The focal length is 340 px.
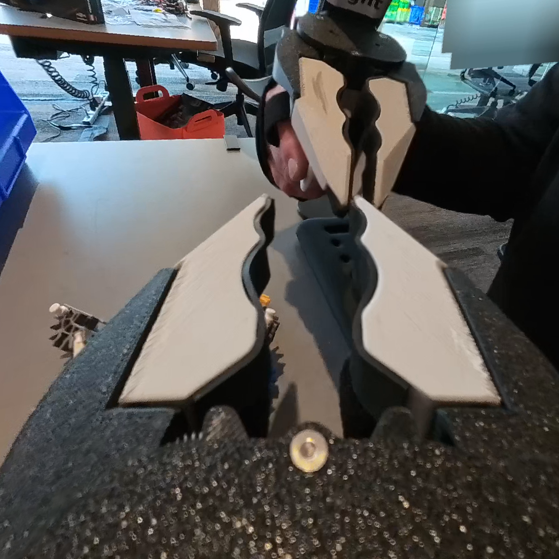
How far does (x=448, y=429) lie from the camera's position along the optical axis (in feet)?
0.196

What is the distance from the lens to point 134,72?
2776 millimetres

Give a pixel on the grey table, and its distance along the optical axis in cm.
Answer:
(131, 201), 36.3 cm

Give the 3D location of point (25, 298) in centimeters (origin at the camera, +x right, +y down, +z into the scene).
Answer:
(-18.2, 1.1, 27.3)

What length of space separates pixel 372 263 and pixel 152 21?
174.0cm

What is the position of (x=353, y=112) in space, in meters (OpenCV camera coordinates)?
(0.045, -0.101, 0.189)

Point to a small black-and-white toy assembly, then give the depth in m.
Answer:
(71, 330), 0.227 m

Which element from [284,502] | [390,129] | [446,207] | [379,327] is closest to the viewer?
[284,502]

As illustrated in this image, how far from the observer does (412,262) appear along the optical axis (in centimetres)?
9.2

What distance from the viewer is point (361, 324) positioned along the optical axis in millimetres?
77

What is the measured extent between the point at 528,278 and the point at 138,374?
0.332m

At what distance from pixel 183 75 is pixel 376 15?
3.246 m

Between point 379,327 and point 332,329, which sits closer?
point 379,327

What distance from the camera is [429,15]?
3.328 m

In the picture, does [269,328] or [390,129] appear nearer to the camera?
[390,129]

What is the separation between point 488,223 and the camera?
1647 millimetres

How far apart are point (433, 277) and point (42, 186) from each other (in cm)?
41.4

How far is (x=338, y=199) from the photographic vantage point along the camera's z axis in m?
0.139

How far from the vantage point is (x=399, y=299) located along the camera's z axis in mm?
82
